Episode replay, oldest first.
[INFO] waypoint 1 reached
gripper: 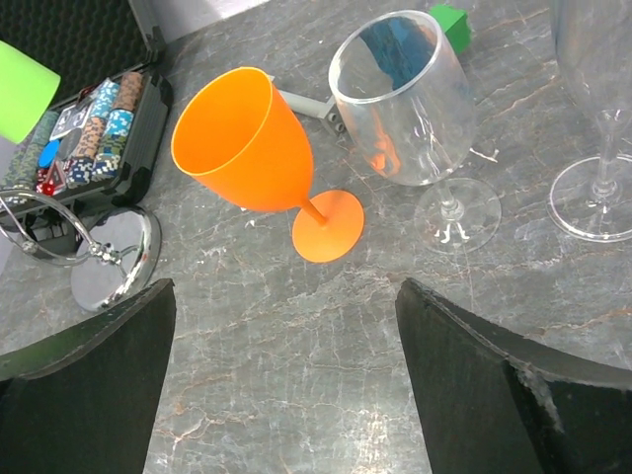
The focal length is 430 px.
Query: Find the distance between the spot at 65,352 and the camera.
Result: 8.1 cm
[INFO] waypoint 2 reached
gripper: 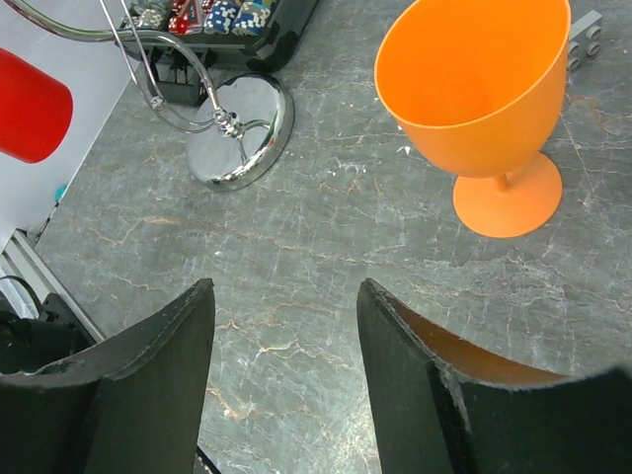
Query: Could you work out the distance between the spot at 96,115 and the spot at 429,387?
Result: 77.8 cm
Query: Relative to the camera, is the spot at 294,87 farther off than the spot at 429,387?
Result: yes
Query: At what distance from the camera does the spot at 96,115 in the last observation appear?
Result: 70.3 cm
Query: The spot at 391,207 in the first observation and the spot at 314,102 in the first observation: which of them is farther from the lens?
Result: the spot at 314,102 in the first observation
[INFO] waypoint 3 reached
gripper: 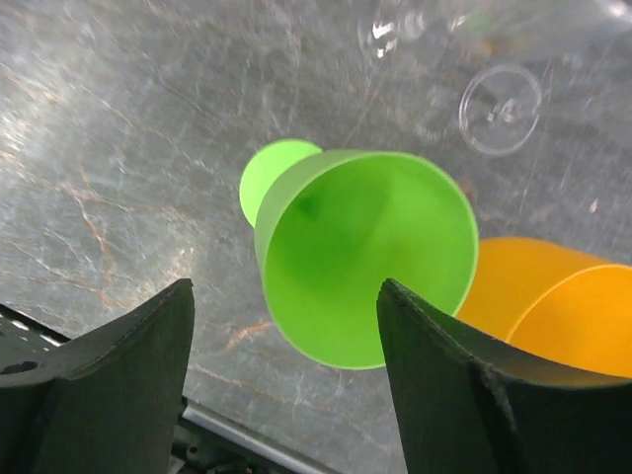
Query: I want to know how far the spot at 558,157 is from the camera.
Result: 35.7 cm
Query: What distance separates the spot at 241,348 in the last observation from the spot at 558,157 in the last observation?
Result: 29.9 cm
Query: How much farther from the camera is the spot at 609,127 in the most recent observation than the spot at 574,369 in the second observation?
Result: 8.7 cm
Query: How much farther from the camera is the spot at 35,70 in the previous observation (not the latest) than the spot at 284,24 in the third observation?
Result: 5.5 cm
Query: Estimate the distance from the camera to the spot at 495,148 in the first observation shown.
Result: 36.1 cm
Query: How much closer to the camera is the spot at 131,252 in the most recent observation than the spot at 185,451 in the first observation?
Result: 8.1 cm
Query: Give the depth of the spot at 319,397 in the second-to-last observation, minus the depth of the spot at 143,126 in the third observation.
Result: 7.3 cm
